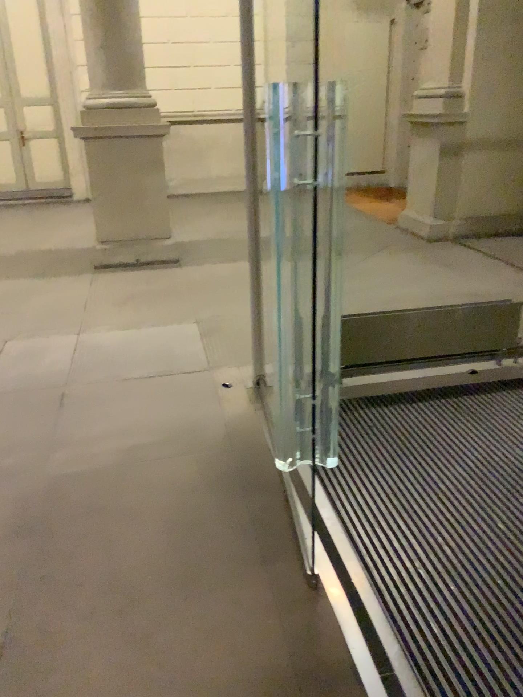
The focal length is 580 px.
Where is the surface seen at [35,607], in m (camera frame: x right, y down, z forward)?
(-0.73, 0.86, 1.87)

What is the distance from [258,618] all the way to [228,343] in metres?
2.31

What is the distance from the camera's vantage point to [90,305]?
4.74 m

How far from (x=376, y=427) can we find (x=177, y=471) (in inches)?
39.6

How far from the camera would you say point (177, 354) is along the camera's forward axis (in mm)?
3797

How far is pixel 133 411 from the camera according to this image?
10.1 feet

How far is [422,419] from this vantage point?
116 inches

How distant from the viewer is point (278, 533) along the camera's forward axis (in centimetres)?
217

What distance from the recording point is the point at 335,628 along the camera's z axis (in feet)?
5.80

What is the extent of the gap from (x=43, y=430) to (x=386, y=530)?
1.77 metres

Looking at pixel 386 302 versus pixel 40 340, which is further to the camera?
pixel 386 302

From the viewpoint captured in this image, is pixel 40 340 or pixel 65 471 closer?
pixel 65 471

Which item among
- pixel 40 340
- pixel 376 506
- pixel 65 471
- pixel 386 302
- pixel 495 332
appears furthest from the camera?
pixel 386 302

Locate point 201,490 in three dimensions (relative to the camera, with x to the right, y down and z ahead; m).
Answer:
(-0.25, 0.63, 2.43)

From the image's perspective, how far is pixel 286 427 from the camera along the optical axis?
2.03 meters

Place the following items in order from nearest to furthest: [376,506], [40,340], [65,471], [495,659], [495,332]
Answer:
[495,659] → [376,506] → [65,471] → [495,332] → [40,340]

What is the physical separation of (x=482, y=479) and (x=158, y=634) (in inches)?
57.2

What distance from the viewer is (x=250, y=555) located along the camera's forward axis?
6.77 ft

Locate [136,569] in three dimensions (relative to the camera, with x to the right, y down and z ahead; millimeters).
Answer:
(-434, 798, 2018)

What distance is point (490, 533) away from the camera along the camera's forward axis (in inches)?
83.7

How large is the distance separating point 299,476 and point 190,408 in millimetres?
874

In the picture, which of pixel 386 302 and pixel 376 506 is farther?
pixel 386 302

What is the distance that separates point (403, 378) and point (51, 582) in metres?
2.07
